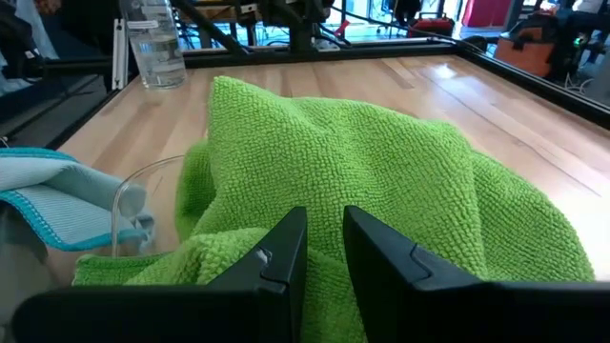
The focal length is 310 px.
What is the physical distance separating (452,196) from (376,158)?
0.036 meters

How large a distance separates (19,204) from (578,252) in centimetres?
23.5

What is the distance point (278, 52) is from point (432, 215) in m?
0.672

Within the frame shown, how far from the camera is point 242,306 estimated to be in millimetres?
34

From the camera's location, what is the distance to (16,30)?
0.619m

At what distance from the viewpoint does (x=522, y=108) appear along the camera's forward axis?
0.469 meters

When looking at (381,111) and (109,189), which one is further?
(109,189)

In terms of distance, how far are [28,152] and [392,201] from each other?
188 millimetres

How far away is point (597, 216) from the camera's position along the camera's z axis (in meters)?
0.273

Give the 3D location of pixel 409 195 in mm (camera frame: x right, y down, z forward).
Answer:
(42, 10, 124)

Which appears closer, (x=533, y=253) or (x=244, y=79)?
(x=533, y=253)

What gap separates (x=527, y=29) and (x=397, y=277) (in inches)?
138.44

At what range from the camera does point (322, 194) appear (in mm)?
120

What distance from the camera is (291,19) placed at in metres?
0.502

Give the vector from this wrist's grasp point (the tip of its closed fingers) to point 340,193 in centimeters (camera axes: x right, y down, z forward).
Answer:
(0.4, -1.0, 1.1)

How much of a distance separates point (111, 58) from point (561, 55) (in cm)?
341.8

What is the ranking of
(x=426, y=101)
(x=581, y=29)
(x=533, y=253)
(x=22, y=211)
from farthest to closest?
(x=581, y=29)
(x=426, y=101)
(x=22, y=211)
(x=533, y=253)

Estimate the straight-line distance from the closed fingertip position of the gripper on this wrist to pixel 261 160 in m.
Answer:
0.041

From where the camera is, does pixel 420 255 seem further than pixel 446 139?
No

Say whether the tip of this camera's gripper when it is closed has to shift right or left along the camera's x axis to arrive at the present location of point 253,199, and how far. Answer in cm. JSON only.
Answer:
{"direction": "left", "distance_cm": 3.1}

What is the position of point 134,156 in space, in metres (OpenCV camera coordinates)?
(-0.208, -0.018, 0.380)

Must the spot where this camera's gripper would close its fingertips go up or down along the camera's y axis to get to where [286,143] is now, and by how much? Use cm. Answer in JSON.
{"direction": "up", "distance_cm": 3.0}

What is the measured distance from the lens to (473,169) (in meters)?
0.132

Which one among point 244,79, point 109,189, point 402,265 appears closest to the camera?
point 402,265

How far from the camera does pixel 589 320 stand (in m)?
0.036

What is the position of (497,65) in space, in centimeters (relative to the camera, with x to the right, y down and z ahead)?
(37.9, -20.7, 60.2)

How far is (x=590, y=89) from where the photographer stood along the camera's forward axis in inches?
97.65
